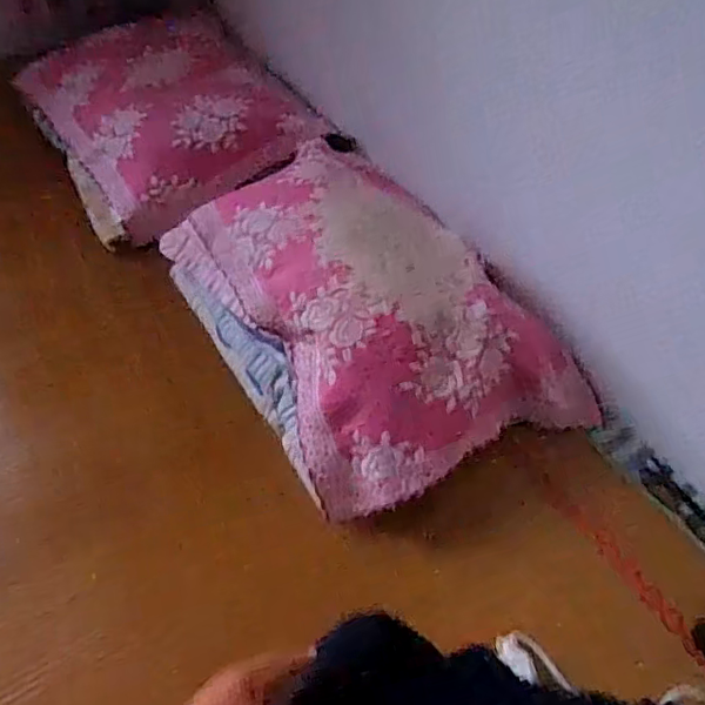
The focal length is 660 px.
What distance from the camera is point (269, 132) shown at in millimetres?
1112

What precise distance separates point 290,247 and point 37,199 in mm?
543

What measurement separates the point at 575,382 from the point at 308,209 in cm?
42.6

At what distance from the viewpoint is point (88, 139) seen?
3.846 ft

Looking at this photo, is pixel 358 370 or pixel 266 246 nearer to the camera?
pixel 358 370

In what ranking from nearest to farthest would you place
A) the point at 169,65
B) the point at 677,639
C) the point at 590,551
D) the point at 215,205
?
the point at 677,639 → the point at 590,551 → the point at 215,205 → the point at 169,65

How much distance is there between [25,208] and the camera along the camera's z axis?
3.690 ft

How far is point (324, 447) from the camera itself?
0.778 metres

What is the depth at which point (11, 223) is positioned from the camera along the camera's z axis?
110.5cm

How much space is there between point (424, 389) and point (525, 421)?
6.06 inches

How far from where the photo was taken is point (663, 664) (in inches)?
27.67

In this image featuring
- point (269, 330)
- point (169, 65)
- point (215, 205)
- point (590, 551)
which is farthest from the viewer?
point (169, 65)

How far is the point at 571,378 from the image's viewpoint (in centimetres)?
87.0

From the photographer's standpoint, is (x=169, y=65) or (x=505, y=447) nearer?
(x=505, y=447)

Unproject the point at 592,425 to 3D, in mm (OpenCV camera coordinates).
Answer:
(313, 96, 861)

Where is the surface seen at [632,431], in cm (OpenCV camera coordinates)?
(36.3, 10.3, 85.6)

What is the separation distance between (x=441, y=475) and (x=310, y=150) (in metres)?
0.579

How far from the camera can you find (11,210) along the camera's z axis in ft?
3.642

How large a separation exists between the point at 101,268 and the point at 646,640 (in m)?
0.994

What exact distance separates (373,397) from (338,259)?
192 millimetres

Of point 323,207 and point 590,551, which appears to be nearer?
point 590,551

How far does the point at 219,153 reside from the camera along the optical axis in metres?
1.110

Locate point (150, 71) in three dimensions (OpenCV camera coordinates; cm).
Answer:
(-37.5, -52.4, 123.2)
